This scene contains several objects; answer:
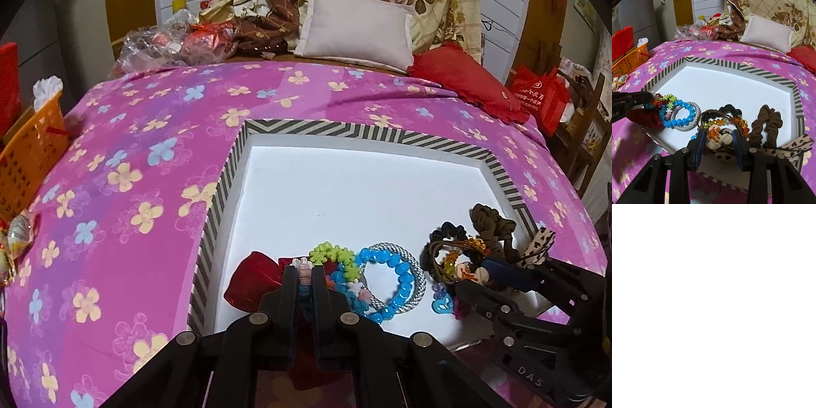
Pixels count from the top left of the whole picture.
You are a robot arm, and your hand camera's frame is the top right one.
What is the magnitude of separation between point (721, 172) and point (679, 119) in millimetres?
101

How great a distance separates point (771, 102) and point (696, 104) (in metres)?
0.14

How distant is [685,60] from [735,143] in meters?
0.28

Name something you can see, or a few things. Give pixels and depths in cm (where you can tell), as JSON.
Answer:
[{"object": "cartoon-charm hair tie", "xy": [715, 135]}, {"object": "blue bead bracelet", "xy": [684, 120]}, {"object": "brown scrunchie", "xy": [766, 123]}, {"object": "silver rope bangle", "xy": [696, 108]}, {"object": "black scrunchie", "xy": [731, 109], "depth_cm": 14.9}, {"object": "leopard-print ribbon", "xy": [795, 146], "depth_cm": 7.6}]

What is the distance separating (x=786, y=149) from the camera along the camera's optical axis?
0.262 ft

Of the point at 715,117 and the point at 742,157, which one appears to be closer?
the point at 742,157

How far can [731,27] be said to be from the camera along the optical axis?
1.916ft

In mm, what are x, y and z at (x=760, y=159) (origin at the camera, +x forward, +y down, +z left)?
(57, 43, -35)

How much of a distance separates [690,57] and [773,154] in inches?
11.71

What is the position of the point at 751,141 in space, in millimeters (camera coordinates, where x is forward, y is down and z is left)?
(108, 50, -48)

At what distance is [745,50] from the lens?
1.167 feet

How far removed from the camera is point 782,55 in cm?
33.6

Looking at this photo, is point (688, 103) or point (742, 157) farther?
point (688, 103)

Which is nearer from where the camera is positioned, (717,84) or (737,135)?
(737,135)

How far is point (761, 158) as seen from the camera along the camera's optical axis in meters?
0.06

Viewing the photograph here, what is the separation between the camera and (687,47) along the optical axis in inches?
17.12

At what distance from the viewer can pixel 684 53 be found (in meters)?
0.41

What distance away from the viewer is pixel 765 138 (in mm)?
121
